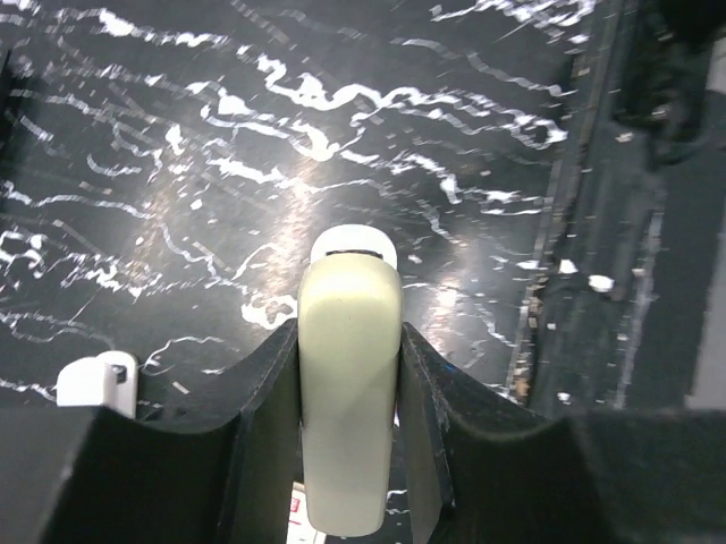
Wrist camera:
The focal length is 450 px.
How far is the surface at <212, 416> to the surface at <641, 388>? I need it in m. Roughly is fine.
Roughly 0.36 metres
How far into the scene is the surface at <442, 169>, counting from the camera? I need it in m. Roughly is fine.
Roughly 0.34 metres
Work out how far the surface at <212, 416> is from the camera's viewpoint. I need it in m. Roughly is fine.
Roughly 0.07 metres
